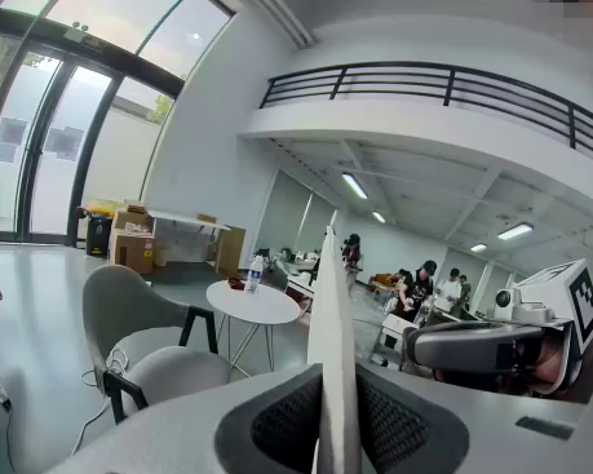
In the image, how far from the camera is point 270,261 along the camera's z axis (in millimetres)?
4792

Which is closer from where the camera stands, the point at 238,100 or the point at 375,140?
the point at 375,140

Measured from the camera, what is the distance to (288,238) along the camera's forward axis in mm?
5201

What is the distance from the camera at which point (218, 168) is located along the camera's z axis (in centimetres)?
332.2

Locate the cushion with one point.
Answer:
(336, 367)

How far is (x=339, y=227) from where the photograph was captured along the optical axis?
18.325 ft

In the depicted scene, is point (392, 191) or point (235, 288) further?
point (392, 191)

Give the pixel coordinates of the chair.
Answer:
[135,327]

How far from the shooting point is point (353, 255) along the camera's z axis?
2614 mm

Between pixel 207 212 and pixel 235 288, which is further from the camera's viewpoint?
pixel 207 212

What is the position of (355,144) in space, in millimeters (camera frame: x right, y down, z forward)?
(815, -1385, 2698)

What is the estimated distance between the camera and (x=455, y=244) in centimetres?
420.2

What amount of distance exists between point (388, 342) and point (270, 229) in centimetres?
358.1

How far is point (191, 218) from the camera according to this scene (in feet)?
9.561

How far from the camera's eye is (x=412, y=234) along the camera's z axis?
471.9cm

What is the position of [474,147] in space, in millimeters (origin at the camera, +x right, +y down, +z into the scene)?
(1503, -878, 1256)

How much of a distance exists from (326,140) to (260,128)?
1061 millimetres

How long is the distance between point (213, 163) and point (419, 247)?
5.037 m

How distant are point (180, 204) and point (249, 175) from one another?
1398 millimetres
